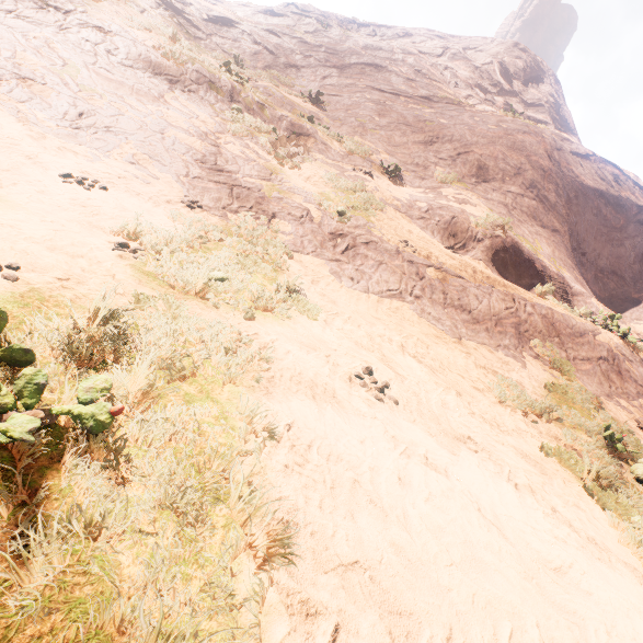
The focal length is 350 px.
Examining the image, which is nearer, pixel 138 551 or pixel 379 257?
pixel 138 551

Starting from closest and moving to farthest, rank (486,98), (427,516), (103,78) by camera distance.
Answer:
(427,516) → (103,78) → (486,98)

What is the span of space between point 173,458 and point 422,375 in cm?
383

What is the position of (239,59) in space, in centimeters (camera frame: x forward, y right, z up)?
(1834, -435, 1389)

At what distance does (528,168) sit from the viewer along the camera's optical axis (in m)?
15.2

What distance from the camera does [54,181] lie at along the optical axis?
549 centimetres

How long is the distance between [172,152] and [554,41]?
318 feet

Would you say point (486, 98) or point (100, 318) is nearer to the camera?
point (100, 318)

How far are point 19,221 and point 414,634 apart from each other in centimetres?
521

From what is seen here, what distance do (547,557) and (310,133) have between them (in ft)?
40.6

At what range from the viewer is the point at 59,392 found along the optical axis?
7.04ft

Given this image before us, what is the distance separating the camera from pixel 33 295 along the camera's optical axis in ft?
9.45

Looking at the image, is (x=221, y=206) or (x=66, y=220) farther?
(x=221, y=206)

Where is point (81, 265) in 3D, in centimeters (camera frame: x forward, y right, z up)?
(369, -249, 59)

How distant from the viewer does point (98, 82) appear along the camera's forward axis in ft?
27.4

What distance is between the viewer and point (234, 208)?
24.3ft

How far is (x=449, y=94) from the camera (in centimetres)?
2184

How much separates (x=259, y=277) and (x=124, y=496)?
13.8 ft

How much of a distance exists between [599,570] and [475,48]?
38.9 metres

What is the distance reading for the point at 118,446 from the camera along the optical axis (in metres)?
1.89

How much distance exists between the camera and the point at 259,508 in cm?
187

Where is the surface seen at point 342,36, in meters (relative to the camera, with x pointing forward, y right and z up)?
(25.41, 1.55, 21.11)

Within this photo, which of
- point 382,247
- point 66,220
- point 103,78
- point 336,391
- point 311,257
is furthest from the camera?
point 103,78
